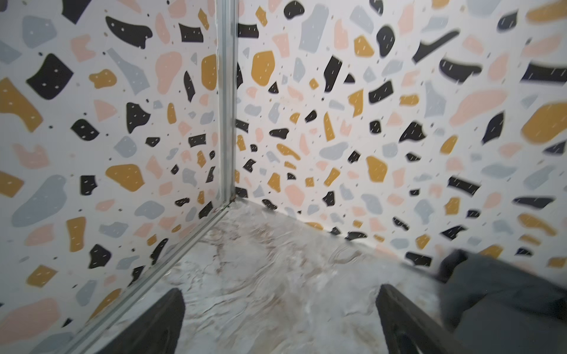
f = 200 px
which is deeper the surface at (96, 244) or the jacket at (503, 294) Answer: The jacket at (503, 294)
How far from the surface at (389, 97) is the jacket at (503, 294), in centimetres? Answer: 41.7 centimetres
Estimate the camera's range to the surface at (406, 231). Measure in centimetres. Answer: 46.8 centimetres
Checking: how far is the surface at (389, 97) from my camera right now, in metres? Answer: 0.373 metres
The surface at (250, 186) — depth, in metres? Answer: 0.581 metres
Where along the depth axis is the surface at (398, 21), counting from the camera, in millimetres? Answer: 325 millimetres
